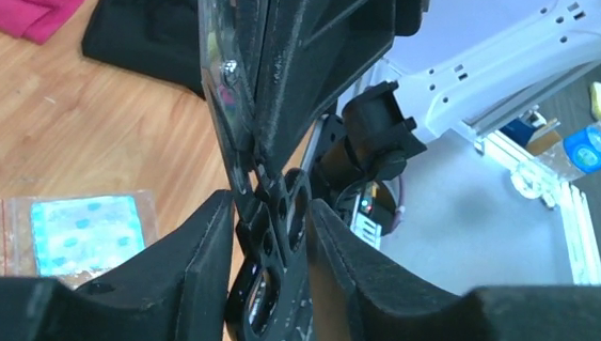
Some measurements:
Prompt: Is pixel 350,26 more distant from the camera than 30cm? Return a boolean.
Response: False

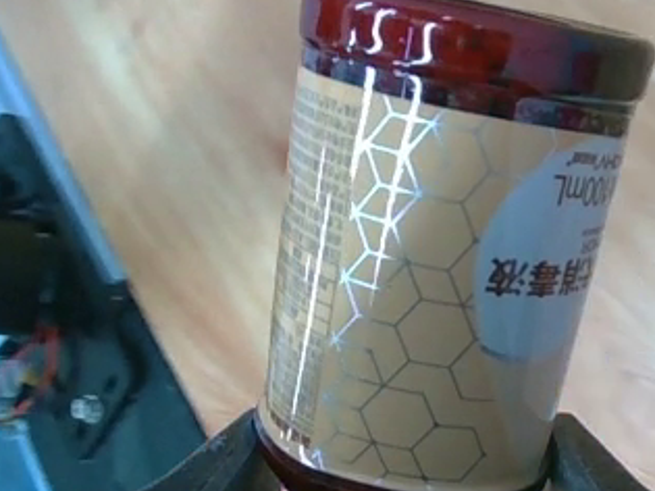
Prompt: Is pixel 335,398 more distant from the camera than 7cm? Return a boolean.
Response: True

